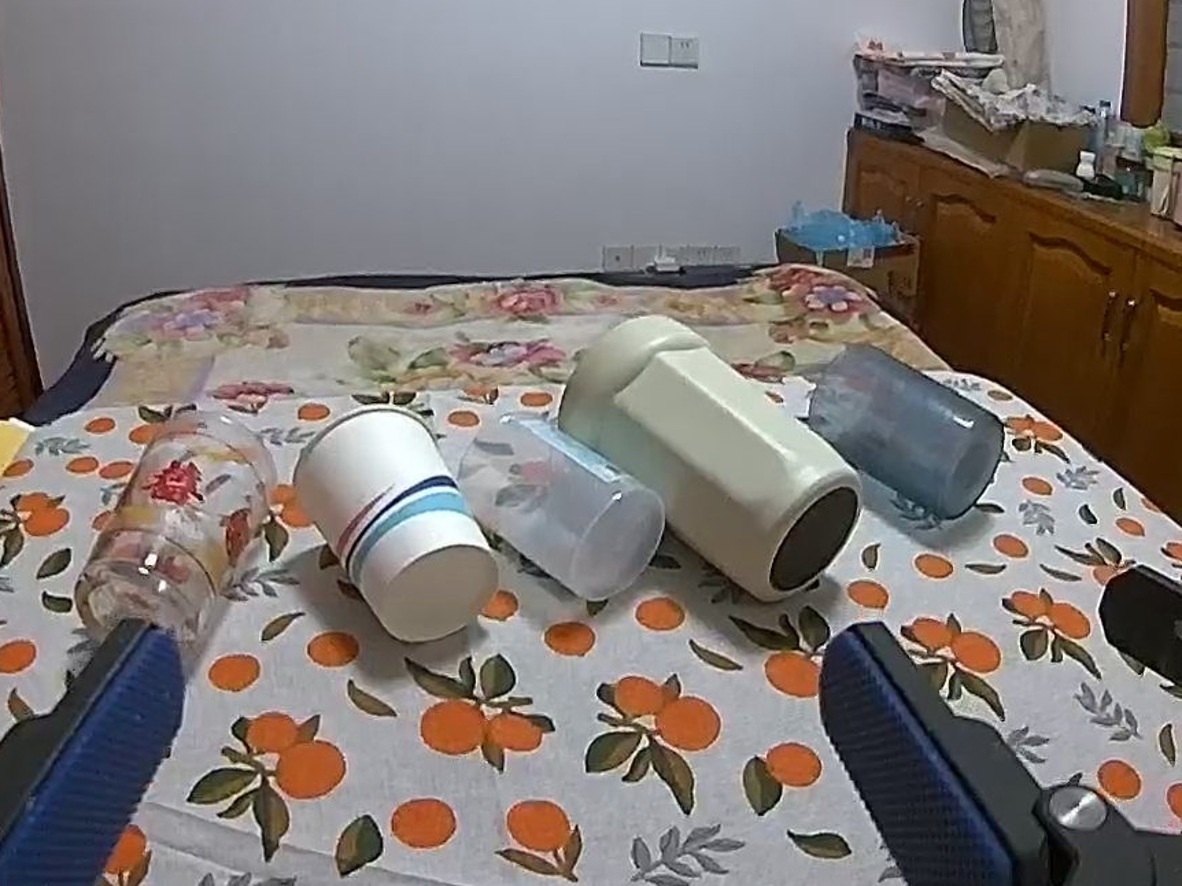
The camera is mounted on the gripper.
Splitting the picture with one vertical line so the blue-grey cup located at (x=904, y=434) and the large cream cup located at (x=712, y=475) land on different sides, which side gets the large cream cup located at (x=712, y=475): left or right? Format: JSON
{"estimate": "left"}
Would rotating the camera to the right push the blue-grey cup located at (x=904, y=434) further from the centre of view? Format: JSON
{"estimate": "no"}
